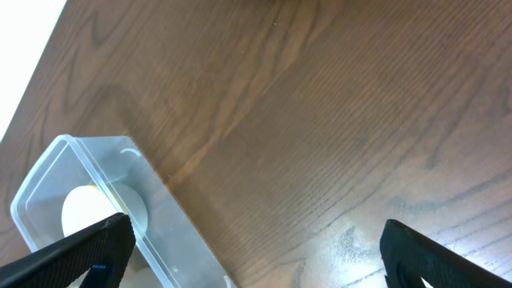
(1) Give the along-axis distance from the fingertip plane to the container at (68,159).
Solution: Roughly 234 millimetres
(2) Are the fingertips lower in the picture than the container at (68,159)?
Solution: Yes
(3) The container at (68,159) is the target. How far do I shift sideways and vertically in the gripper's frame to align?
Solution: 252 millimetres to the left, then 94 millimetres down
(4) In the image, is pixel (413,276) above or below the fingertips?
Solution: Below
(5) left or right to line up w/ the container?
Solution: Left
